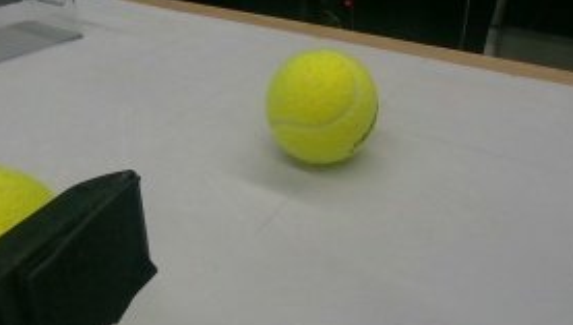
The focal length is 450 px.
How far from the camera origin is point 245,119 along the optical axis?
0.326m

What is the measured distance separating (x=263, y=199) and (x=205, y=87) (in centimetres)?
15.8

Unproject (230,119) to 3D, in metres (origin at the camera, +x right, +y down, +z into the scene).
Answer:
(-0.039, -0.031, 0.327)

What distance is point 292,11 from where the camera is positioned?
5.175 ft

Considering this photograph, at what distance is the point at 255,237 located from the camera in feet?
0.729

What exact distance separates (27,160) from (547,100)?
1.225 feet

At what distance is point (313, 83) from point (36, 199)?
13.5 centimetres

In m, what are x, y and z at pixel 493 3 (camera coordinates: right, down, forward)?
(0.679, -0.524, 1.426)

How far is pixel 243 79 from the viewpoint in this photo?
1.266 feet

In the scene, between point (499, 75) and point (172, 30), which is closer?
point (499, 75)

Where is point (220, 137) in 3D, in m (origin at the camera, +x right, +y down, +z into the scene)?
(-0.043, -0.016, 0.304)

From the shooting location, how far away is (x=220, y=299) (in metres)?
0.191

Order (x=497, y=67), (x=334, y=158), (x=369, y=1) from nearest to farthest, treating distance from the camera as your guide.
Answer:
1. (x=334, y=158)
2. (x=497, y=67)
3. (x=369, y=1)

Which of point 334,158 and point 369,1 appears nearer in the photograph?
point 334,158

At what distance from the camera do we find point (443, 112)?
0.330m

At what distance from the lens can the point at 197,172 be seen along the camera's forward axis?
27.1 centimetres

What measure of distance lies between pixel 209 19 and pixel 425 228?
0.401 m

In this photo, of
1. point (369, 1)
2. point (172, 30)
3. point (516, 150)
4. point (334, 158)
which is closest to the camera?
point (334, 158)

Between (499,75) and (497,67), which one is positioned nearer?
(499,75)

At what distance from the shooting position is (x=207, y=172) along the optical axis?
270 millimetres

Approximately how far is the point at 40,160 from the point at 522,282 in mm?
276

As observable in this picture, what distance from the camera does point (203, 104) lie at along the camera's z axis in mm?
346

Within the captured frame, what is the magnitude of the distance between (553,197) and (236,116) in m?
0.212
